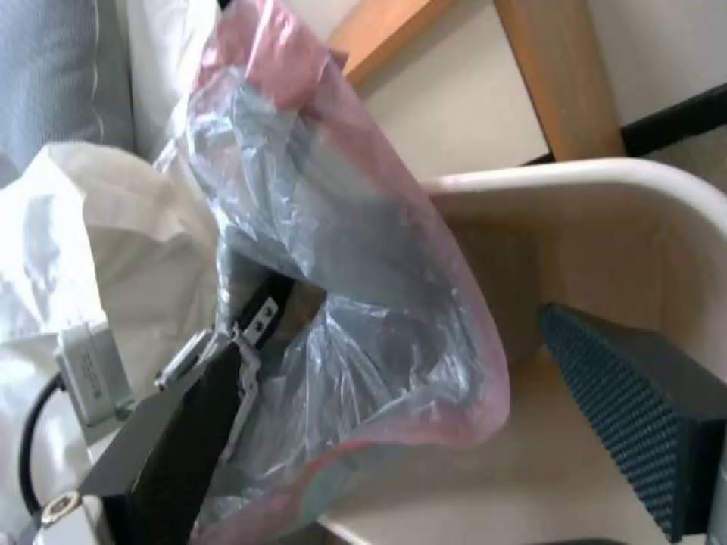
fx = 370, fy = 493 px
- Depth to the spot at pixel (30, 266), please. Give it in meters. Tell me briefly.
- Roughly 0.343 metres from the viewpoint.
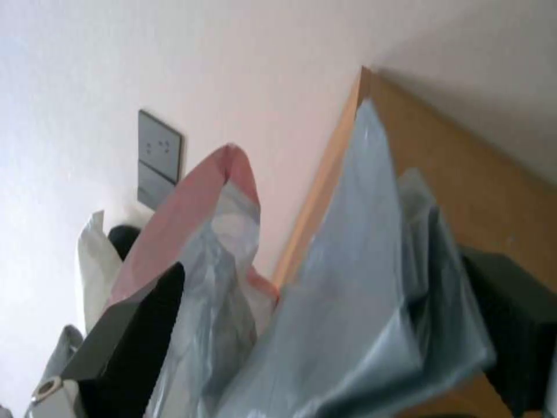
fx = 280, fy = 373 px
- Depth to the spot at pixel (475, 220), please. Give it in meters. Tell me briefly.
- Roughly 0.262 metres from the viewpoint.
